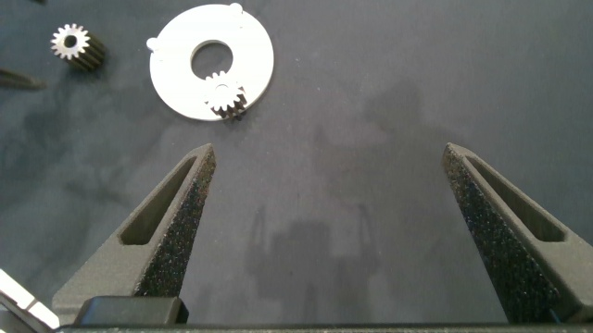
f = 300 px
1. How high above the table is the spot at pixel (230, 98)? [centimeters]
3.3 centimetres
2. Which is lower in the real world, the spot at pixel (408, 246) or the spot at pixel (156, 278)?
The spot at pixel (408, 246)
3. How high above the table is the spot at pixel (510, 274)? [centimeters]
22.5 centimetres
